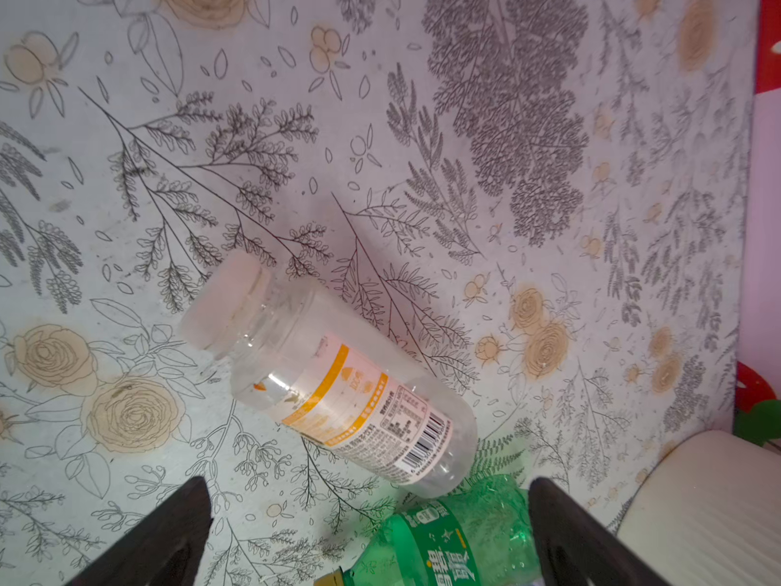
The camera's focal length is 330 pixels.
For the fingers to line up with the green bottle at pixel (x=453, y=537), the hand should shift 5.2 centimetres right.
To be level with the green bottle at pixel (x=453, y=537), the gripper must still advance 5.9 centimetres.
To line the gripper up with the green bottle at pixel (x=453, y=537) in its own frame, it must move 12.1 centimetres down.
